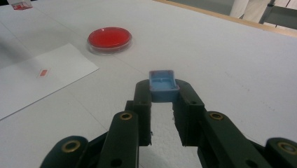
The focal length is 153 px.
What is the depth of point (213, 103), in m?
0.185
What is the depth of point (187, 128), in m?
0.077
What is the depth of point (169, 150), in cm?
14.2
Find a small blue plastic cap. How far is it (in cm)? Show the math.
Position in the image: (161, 84)
Edges: (150, 86), (177, 86)
Span in the image = 177 − 150 = 27 px
Actual span ≈ 1.7 cm
Depth = focal length × actual span / span in the image = 153 × 1.7 / 27 = 9.6 cm
